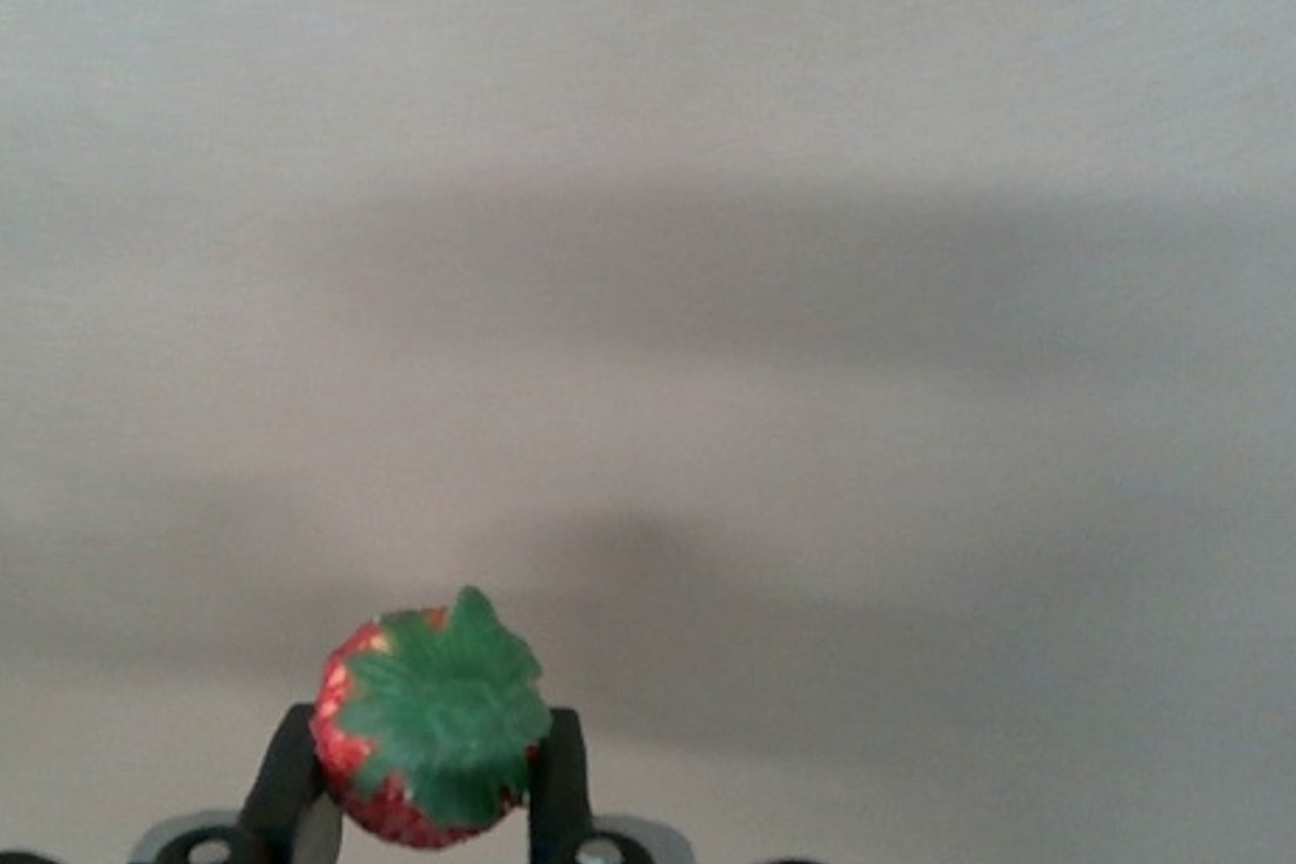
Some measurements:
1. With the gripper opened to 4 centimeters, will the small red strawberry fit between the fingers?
Yes.
